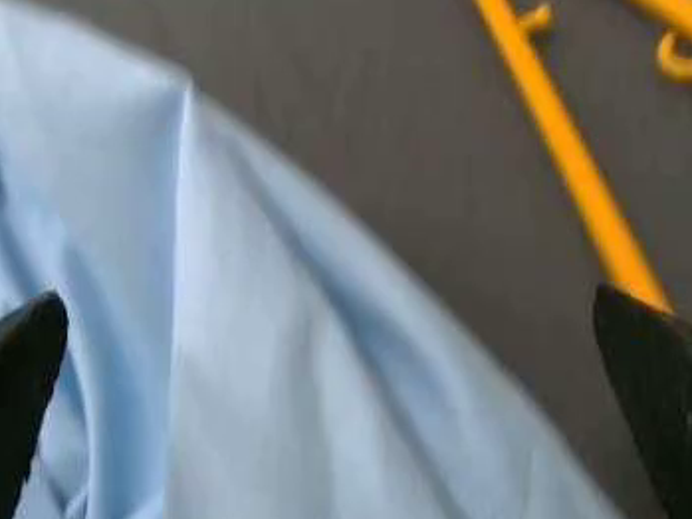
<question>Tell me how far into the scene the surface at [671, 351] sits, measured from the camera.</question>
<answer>10.5 cm</answer>
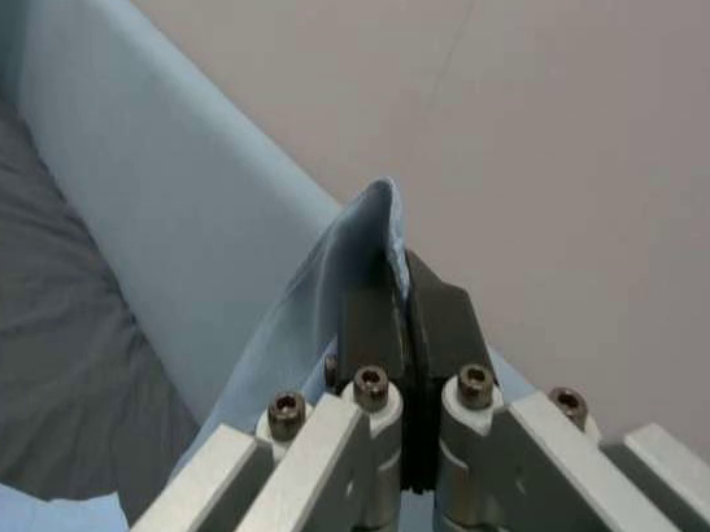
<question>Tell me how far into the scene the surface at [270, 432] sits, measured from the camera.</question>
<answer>8.7 cm</answer>
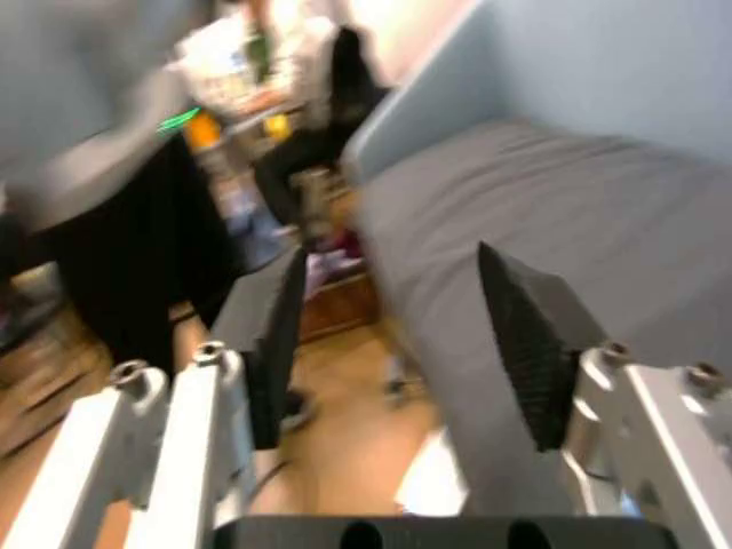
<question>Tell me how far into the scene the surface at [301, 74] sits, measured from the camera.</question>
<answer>170.0 cm</answer>
